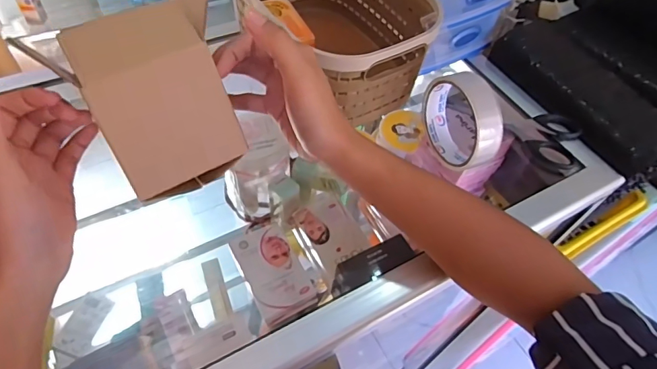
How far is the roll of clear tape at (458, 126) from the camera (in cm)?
41.2
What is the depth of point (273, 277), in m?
0.570
